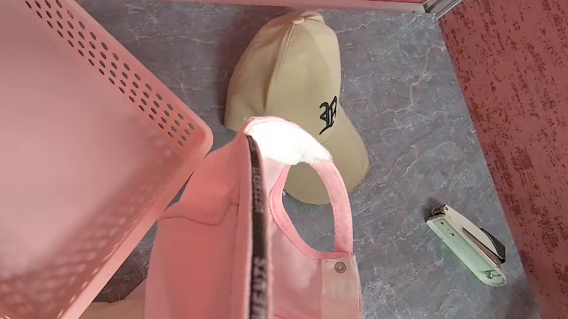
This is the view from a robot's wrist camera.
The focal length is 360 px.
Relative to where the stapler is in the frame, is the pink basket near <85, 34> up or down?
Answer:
Up.
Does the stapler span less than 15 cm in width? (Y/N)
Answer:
Y.
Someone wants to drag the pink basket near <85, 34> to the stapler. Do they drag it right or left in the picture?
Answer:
Right.
